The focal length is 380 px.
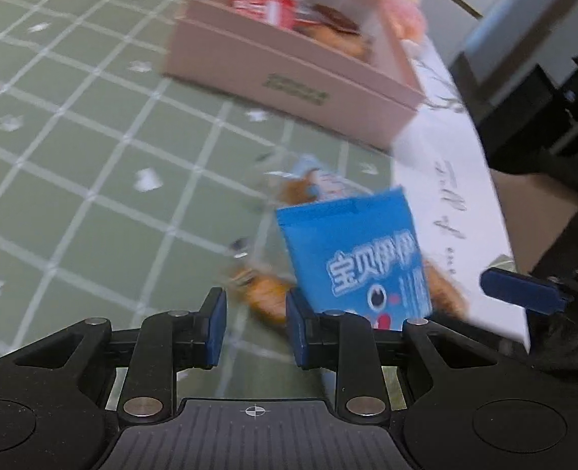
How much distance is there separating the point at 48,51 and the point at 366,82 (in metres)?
0.24

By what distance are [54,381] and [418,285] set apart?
183mm

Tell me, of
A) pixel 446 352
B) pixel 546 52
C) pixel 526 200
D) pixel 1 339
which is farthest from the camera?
pixel 546 52

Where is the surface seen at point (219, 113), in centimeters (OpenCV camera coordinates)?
(-5.0, -8.7, 26.0)

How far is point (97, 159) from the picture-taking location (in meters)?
0.20

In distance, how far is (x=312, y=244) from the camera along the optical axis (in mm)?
169

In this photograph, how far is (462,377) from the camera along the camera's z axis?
6.9 centimetres

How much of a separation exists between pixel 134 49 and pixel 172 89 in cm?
5.3

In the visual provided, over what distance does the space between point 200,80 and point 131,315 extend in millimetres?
180

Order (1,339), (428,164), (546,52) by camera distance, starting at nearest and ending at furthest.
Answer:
1. (1,339)
2. (428,164)
3. (546,52)

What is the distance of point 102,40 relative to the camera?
245mm

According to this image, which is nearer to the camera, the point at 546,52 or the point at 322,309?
the point at 322,309

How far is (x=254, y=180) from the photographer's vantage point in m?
0.24

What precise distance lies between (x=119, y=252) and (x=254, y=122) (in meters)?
0.14

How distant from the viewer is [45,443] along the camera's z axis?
45 millimetres

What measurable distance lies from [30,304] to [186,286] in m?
0.08

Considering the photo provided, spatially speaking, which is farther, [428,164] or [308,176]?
[428,164]

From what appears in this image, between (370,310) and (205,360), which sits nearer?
(205,360)

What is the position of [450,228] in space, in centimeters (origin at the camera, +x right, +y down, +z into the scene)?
(14.5, -0.3, 31.8)

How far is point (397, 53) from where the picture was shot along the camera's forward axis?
1.059 ft

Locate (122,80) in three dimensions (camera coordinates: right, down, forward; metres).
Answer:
(-0.118, -0.110, 0.235)

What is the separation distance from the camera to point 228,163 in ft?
0.79

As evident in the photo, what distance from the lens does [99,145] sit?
204 millimetres
